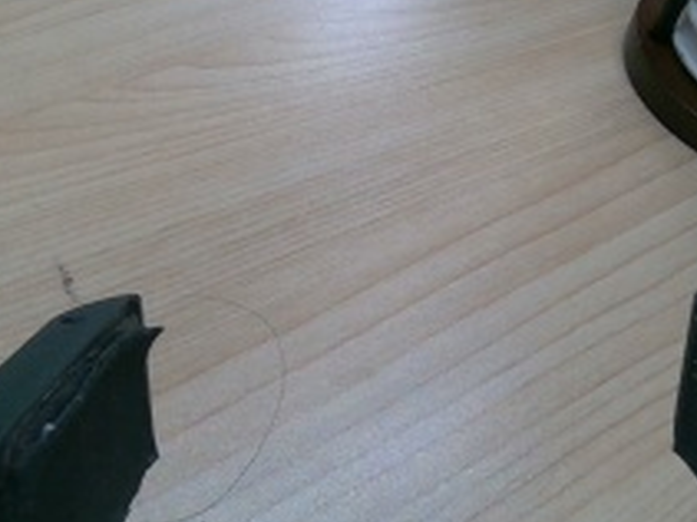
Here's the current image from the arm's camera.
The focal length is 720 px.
1. The spot at pixel <262, 401> is how far from the camera (mm)? Reply in plain English.
171mm.
2. distance from camera to the spot at pixel <4, 341> (mm)? Reply in plain English.
The spot at pixel <4, 341> sits about 175mm away.
3. Compared to the spot at pixel <322, 236>, how much farther from the lens is the spot at pixel <649, 100> (mm)? Reply in plain English.
Estimated 38mm.
4. I need to know which of the spot at pixel <308, 4> and the spot at pixel <474, 229> is farther from the camera. Reply in plain English.
Probably the spot at pixel <308, 4>.
5. 100mm — is the spot at pixel <695, 84> closer than that to the camera?
no
6. What's the length of the vector from the spot at pixel <262, 401> to the spot at pixel <4, 341> (mm)? Reply in plain English.
Roughly 66mm in a straight line.
